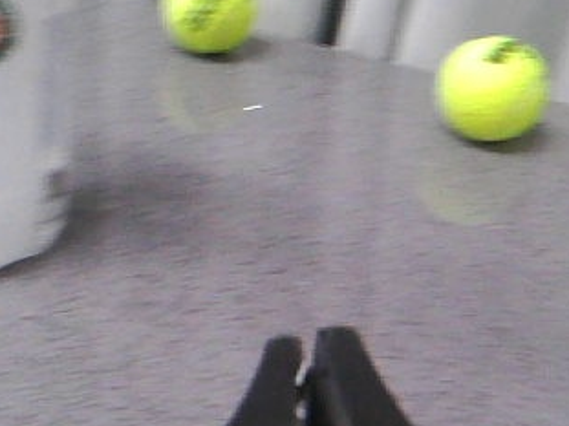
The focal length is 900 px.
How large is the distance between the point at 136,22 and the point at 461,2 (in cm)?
24.4

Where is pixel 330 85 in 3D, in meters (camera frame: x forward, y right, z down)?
(0.626, 0.032, -0.090)

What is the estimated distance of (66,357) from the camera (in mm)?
362

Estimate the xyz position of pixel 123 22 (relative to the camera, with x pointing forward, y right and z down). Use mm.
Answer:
(675, -121, -143)

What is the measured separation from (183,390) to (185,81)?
295 mm

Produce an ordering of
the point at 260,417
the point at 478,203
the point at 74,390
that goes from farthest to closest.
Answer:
the point at 478,203, the point at 74,390, the point at 260,417

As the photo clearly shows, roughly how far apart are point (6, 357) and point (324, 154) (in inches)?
9.37

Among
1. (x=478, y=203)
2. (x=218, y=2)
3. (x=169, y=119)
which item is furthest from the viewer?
(x=218, y=2)

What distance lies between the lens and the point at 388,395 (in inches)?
3.75

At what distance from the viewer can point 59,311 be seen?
384mm

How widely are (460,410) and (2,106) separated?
215mm

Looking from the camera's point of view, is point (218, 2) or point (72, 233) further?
point (218, 2)

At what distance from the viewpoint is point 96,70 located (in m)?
0.600

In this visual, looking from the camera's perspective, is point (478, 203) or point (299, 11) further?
point (299, 11)

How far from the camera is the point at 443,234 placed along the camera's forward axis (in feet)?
1.554

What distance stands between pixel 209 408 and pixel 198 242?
0.365 ft

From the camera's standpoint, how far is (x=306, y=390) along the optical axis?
9.8 cm

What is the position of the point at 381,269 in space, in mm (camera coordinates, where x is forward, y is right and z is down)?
(439, 47, 27)

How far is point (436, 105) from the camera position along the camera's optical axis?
0.616 m

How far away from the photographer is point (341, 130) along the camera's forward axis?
56.6 cm

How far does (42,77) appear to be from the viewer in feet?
1.166

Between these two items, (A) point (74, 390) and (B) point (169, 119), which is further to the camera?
(B) point (169, 119)

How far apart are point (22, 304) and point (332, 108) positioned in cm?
27.1
